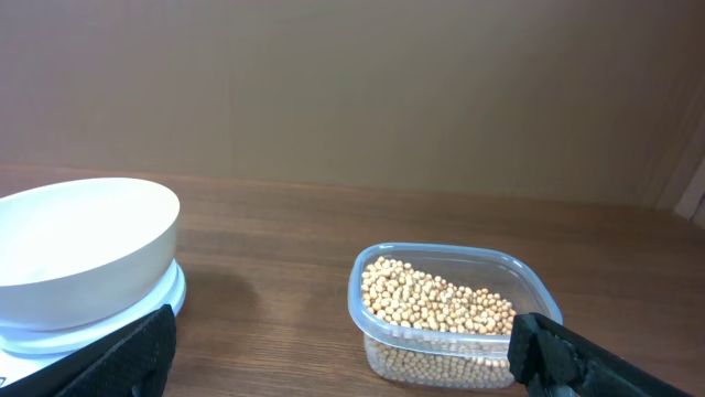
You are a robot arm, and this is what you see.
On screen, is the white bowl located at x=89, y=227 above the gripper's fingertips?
Yes.
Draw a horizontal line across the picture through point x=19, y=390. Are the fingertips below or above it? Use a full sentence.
In the picture, the fingertips are above point x=19, y=390.
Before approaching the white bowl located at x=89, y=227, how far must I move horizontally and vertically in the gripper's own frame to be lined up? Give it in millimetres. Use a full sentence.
The sideways and vertical offset from the gripper's axis to the white bowl located at x=89, y=227 is 266 millimetres left and 106 millimetres down.
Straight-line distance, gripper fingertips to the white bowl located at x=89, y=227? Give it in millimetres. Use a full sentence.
Distance from the claw tips to the white bowl located at x=89, y=227 is estimated at 375 millimetres.
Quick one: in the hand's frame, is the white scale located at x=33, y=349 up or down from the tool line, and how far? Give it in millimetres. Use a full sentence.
The up/down move of the end effector in its own frame that lines it up with the white scale located at x=33, y=349 is 137 millimetres down.
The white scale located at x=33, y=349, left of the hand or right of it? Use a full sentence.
Relative to the end effector, the white scale located at x=33, y=349 falls on the left.
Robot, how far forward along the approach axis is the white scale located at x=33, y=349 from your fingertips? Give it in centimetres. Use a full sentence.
In the gripper's forward direction, the gap from the tips to the white scale located at x=33, y=349 measures 11.6 centimetres.
